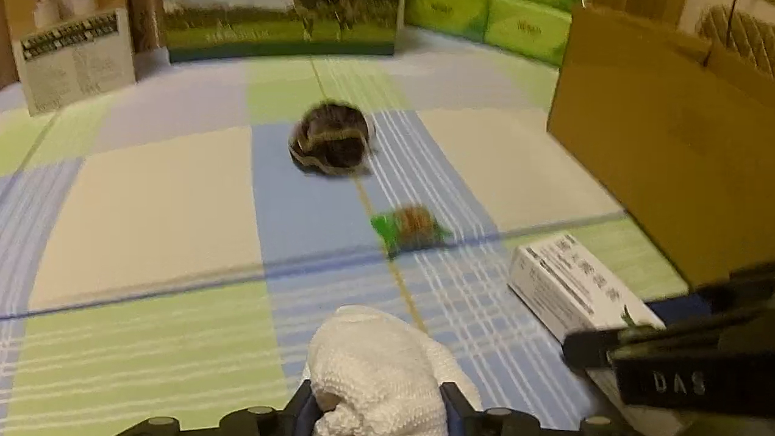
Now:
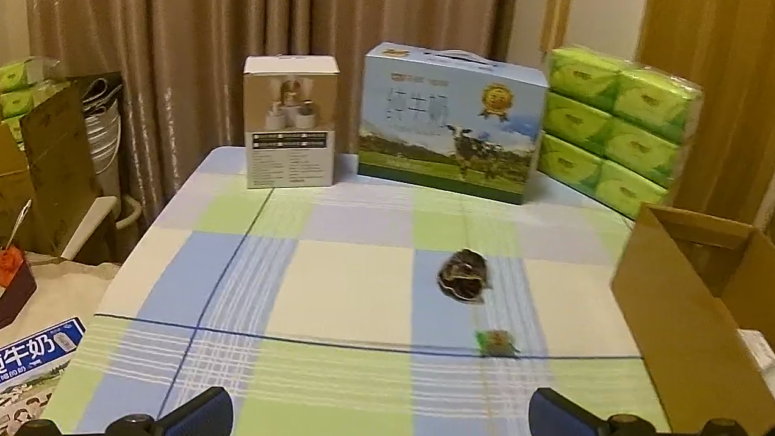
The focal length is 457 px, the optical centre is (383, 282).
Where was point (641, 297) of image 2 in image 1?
[607, 129]
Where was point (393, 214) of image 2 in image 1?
[218, 94]
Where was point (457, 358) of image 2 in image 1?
[348, 269]
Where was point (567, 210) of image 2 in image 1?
[456, 57]
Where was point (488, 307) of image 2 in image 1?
[380, 179]
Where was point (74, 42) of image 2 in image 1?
out of view
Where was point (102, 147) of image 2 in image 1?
out of view
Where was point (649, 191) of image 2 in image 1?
[557, 22]
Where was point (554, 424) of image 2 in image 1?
on the gripper
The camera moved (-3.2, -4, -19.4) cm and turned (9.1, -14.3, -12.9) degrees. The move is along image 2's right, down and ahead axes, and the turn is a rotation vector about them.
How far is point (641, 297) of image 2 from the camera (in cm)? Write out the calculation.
Match in image 1: (607, 129)
Lens distortion: too large to triangulate
Depth by eye ≈ 45.9 cm
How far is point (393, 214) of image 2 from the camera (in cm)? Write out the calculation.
Match in image 1: (218, 94)
Lens distortion: too large to triangulate
Depth by eye ≈ 63.2 cm
